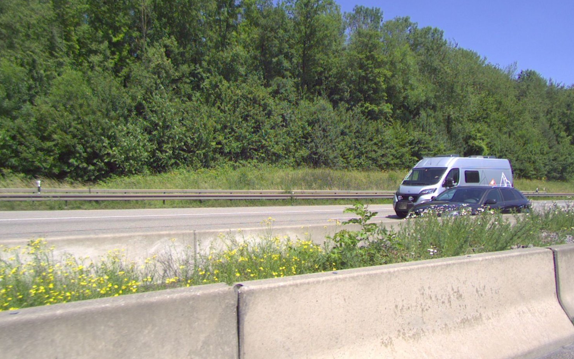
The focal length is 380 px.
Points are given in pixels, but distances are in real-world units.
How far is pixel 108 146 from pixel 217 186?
26.1 feet

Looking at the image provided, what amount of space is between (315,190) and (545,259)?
21596mm

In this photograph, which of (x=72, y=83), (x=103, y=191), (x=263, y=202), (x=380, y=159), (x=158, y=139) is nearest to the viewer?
(x=103, y=191)

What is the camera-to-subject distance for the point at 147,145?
2532cm

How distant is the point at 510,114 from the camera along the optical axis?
6531cm

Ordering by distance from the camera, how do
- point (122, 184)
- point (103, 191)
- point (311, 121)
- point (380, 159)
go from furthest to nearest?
point (380, 159) > point (311, 121) > point (122, 184) > point (103, 191)

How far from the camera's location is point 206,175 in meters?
25.3

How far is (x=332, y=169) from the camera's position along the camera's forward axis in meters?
33.0

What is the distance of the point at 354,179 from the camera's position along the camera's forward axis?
31434 millimetres

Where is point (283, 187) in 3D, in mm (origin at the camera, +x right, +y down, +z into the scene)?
(-262, 509, 24322)

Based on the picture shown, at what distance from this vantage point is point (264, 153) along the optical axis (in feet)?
104

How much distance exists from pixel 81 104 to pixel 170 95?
886 centimetres

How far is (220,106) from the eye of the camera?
33.6 metres

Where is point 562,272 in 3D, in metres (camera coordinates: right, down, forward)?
(2.85, 0.92, 4.12)

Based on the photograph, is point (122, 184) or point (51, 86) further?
point (51, 86)

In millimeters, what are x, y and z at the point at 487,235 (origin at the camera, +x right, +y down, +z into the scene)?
(2619, 713, 5170)

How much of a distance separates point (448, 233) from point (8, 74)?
27.7m

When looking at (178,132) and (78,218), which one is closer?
(78,218)

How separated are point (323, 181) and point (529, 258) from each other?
26288 mm

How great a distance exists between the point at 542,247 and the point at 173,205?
17.4 meters

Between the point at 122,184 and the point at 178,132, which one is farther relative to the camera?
the point at 178,132

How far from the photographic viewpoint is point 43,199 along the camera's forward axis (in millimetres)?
17069

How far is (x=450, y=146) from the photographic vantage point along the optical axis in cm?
4797
